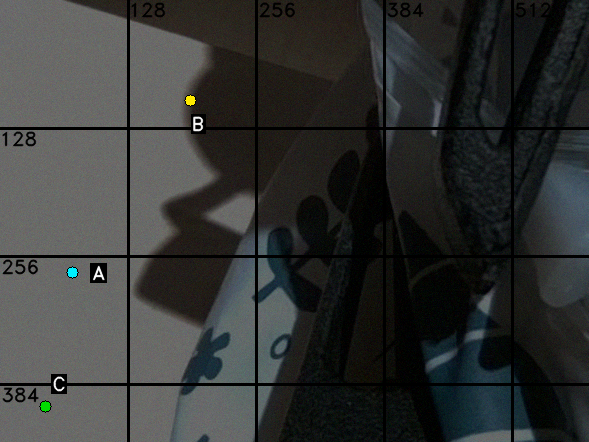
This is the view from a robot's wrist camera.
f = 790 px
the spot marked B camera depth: 0.31 meters
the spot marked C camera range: 0.24 meters
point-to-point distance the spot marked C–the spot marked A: 0.04 meters
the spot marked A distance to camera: 0.26 meters
